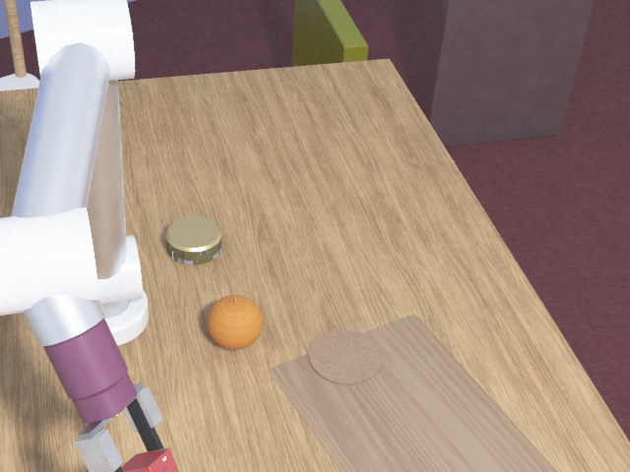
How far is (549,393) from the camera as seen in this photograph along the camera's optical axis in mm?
1341

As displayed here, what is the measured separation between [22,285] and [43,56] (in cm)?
25.0

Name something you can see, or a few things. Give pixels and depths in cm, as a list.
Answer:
- coaster (346,357): 136.5 cm

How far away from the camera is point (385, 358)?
1373 mm

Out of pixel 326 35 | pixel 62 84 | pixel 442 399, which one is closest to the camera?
pixel 62 84

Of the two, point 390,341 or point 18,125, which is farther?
point 18,125

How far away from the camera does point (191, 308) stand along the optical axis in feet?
4.683

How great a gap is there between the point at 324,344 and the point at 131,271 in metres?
0.285

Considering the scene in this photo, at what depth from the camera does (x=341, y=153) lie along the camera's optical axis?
5.734 feet

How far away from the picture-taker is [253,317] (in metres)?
1.336

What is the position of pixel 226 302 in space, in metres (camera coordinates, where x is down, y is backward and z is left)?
(0.090, -1.342, 0.119)

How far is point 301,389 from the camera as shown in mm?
1320

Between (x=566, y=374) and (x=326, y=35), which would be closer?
(x=566, y=374)

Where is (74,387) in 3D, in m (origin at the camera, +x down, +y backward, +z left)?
(0.139, -0.906, 0.220)

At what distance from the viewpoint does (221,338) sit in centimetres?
133.3

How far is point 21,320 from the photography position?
54.69 inches

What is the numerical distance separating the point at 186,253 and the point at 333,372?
301mm

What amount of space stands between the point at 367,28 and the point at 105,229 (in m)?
2.770
